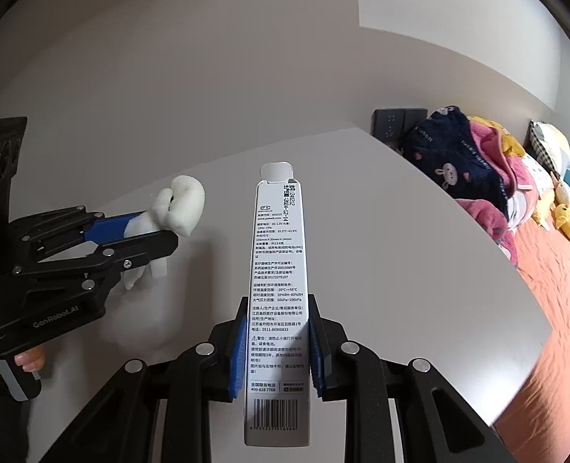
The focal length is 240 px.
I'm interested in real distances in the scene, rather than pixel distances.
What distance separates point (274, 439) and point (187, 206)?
131 mm

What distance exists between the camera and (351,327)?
0.600ft

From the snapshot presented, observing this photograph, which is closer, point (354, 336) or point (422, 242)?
point (354, 336)

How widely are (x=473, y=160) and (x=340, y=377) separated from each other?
1.628ft

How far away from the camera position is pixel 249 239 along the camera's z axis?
25.9 cm

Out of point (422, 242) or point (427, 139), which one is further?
point (427, 139)

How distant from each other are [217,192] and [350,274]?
0.212m

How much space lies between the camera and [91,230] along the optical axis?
0.132 metres

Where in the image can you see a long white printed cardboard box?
[279, 279]

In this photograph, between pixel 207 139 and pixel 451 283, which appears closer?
pixel 451 283

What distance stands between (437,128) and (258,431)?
1.856ft

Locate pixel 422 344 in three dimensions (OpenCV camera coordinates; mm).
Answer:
(119, 95, 162)

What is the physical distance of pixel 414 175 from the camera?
0.321 meters

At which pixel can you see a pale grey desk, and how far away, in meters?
(374, 232), 0.251 meters

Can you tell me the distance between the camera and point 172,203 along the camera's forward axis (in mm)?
136

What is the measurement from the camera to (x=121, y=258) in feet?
0.351

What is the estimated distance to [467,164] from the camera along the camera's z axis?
353mm

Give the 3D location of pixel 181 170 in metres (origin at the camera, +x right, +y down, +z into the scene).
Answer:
(-0.179, -0.109, 0.380)

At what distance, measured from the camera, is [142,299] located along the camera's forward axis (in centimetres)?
21.4
